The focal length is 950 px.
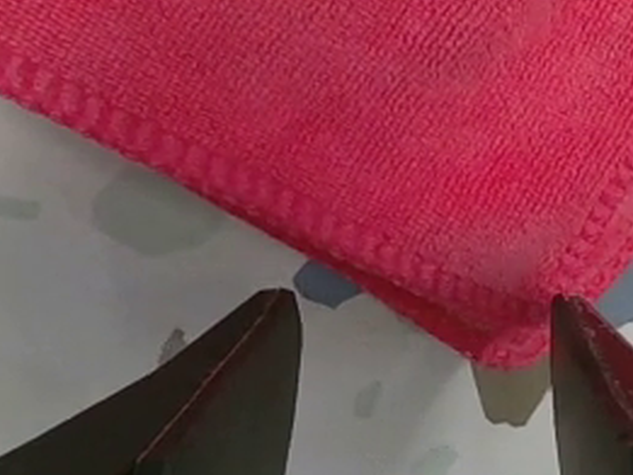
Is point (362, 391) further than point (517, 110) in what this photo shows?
Yes

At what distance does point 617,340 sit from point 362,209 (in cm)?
4.9

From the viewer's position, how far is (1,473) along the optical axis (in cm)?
8.6

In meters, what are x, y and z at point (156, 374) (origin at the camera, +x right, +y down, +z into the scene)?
(-0.017, 0.015, 0.112)

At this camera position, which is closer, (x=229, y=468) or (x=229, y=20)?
(x=229, y=468)

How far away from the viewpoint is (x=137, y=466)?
86 mm

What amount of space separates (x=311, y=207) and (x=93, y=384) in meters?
0.049

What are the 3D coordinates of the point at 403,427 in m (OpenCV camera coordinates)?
(0.016, 0.034, 0.175)

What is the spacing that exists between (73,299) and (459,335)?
0.208 feet

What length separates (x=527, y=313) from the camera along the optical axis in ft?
0.526

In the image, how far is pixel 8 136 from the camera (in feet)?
0.492

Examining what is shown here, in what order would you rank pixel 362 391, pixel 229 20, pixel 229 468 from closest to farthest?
pixel 229 468 < pixel 229 20 < pixel 362 391

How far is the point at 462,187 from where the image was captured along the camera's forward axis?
0.498ft

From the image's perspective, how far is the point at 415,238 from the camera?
153 mm

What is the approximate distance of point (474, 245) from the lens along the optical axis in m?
0.154

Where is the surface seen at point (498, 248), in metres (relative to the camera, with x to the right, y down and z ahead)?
(0.030, 0.002, 0.155)

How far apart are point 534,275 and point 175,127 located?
6.3 centimetres

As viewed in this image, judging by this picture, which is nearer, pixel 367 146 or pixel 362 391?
pixel 367 146

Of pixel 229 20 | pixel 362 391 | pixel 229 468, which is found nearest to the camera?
pixel 229 468

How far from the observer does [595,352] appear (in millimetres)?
111

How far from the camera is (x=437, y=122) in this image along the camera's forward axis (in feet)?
0.483

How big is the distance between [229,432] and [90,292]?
0.199 feet

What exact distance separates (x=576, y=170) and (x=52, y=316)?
8.8cm
